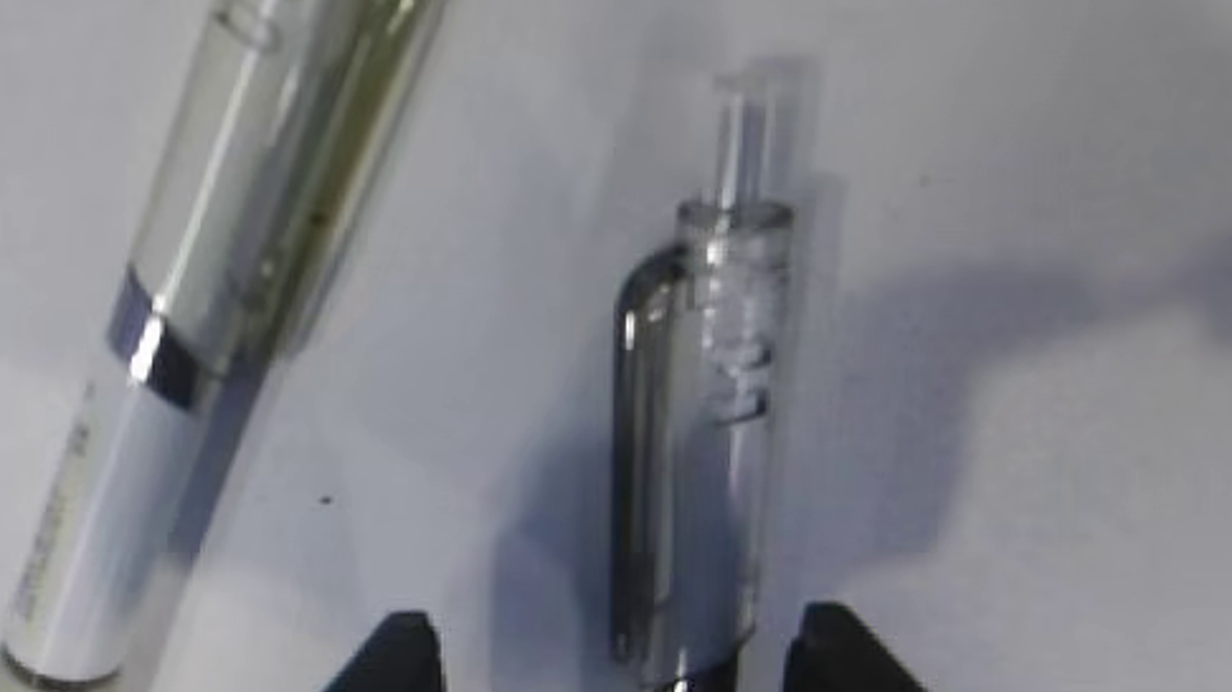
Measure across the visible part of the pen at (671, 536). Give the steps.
Real span ≈ 1.4 cm
Edge pixels: (615, 531), (759, 544)
Span in pixels = sqrt((759 - 615)^2 + (544 - 531)^2) = 145 px
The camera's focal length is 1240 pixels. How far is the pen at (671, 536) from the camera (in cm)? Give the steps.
Distance = focal length * real span / span in pixels = 1240 * 1.4 / 145 = 12.0 cm
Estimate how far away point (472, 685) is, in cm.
13.4
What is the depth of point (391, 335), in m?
0.122
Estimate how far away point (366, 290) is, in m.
0.121
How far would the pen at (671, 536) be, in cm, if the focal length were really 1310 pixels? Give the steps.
Distance = focal length * real span / span in pixels = 1310 * 1.4 / 145 = 12.6 cm
